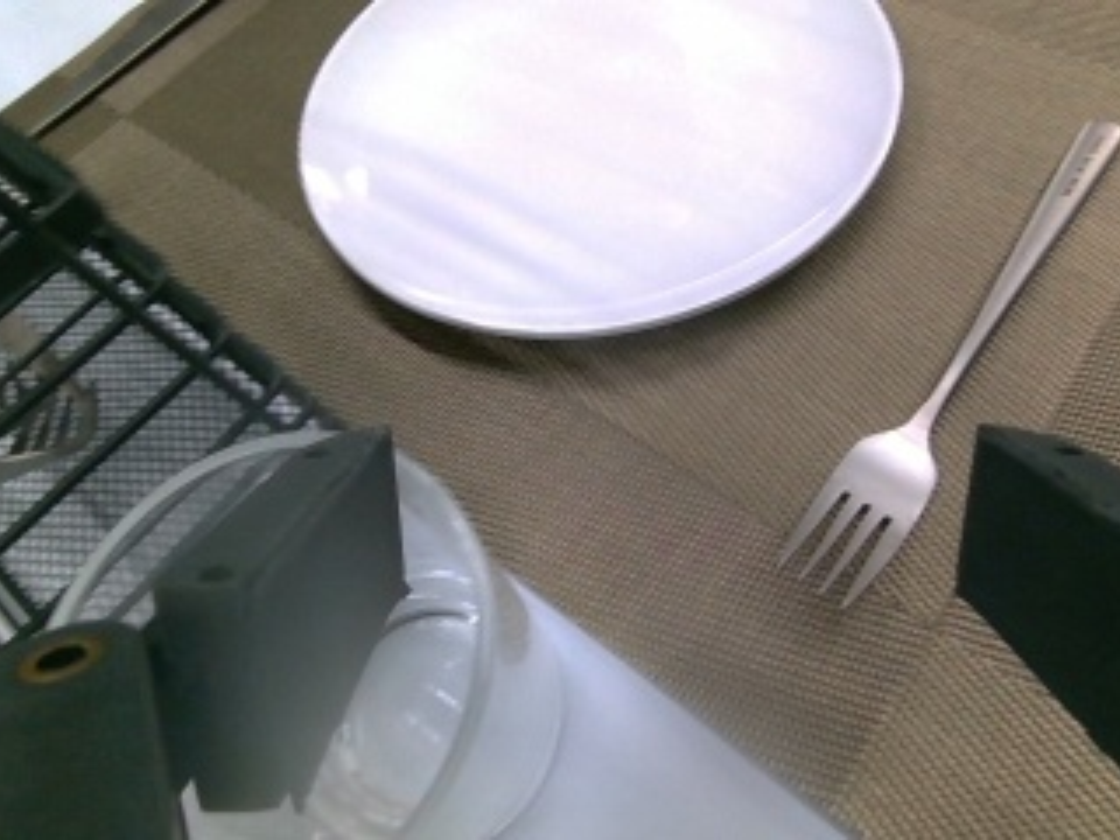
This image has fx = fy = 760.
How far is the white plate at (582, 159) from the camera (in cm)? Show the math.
True span ≈ 18.4 cm
Edges: (302, 169), (876, 169)
Span in the image = 876 - 302 = 574 px
Distance from the camera = focal length × true span / span in the image = 760 × 18.4 / 574 = 24.4 cm
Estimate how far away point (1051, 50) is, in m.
0.262
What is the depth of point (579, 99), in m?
0.271
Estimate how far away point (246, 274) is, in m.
0.261
